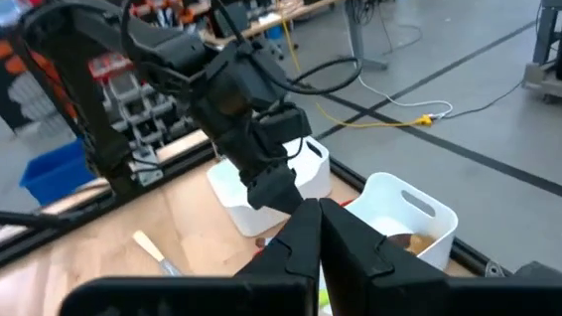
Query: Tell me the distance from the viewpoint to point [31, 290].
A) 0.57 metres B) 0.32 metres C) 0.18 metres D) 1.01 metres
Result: A
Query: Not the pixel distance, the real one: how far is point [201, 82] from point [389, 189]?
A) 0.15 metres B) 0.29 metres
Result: B
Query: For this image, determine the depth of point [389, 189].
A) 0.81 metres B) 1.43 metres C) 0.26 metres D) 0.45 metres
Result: D
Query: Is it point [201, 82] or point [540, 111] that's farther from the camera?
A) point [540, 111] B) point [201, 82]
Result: A
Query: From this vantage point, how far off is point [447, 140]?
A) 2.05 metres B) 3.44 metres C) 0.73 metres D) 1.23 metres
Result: A
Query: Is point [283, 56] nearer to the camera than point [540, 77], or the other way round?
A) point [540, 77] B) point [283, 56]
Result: A
